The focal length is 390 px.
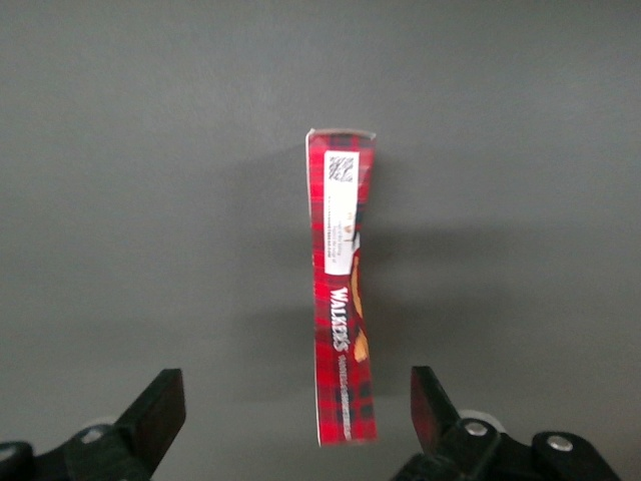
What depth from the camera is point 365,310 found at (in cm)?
35.4

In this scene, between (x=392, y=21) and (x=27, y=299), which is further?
(x=27, y=299)

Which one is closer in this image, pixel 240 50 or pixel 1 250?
pixel 240 50

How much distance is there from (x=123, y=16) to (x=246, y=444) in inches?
15.51

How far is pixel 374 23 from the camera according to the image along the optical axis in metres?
0.31

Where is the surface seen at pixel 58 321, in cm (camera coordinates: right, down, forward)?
(-24.4, 6.9, 35.5)

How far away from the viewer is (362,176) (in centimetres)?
23.4

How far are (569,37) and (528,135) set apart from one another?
0.08 meters

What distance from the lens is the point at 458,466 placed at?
8.5 centimetres

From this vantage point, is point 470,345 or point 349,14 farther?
point 470,345

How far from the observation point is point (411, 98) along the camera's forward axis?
0.32 meters

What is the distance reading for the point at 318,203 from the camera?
23.6 cm

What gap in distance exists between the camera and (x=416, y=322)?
357mm

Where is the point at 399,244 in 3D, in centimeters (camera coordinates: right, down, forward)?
(6.7, -0.2, 34.3)

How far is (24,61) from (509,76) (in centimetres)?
39.3

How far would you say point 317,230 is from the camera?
0.794 feet

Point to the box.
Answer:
[343, 302]

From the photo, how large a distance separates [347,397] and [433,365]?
5.15 inches
